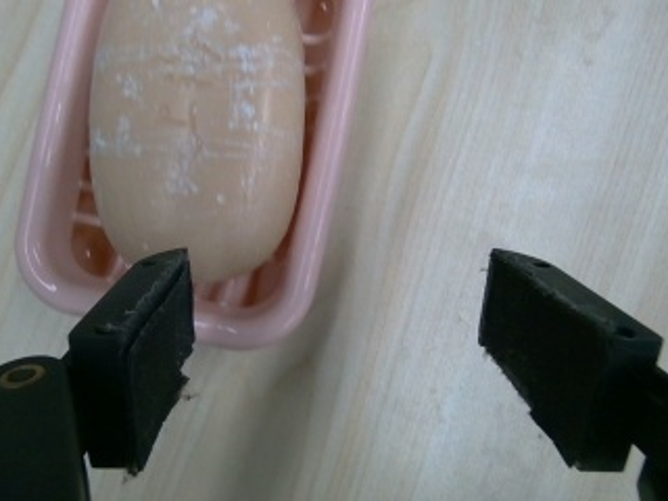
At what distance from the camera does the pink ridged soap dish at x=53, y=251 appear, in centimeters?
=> about 12.3 centimeters
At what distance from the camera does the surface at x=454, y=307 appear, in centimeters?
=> about 15.6 centimeters
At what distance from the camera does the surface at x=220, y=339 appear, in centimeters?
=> about 12.0 centimeters
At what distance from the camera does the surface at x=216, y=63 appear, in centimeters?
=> about 11.0 centimeters
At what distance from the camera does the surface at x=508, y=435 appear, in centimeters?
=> about 15.7 centimeters
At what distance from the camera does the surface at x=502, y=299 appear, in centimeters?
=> about 9.3 centimeters
